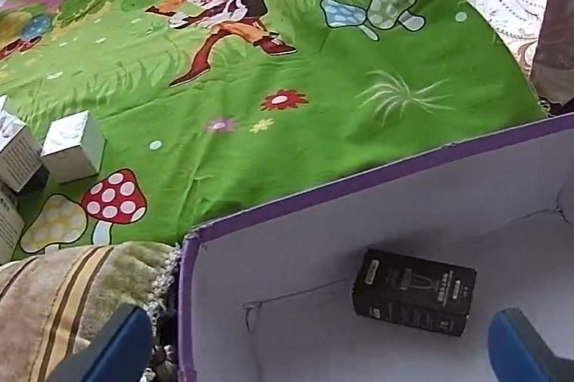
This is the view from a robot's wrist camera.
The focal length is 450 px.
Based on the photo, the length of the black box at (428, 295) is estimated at 0.083 m.
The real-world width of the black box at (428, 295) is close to 0.048 m.
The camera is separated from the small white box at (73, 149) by 0.303 m.
